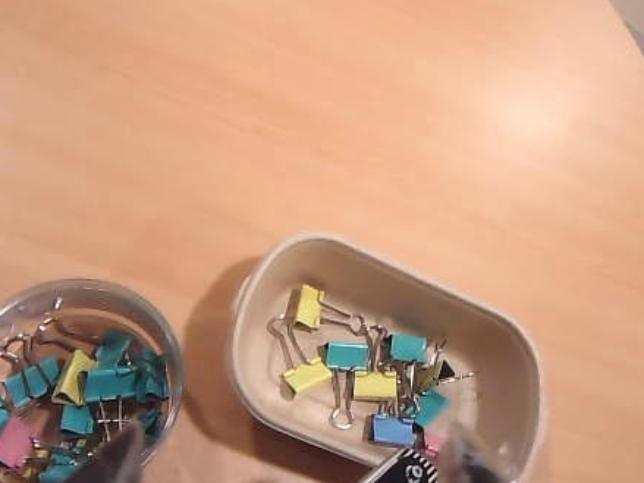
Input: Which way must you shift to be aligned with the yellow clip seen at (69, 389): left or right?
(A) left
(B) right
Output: (A)
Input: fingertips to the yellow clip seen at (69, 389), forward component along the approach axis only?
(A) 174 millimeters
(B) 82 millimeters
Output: (A)
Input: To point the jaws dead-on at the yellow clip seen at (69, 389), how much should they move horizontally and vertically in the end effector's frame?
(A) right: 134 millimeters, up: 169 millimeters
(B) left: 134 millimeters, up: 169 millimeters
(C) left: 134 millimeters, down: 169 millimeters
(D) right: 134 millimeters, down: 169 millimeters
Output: (C)
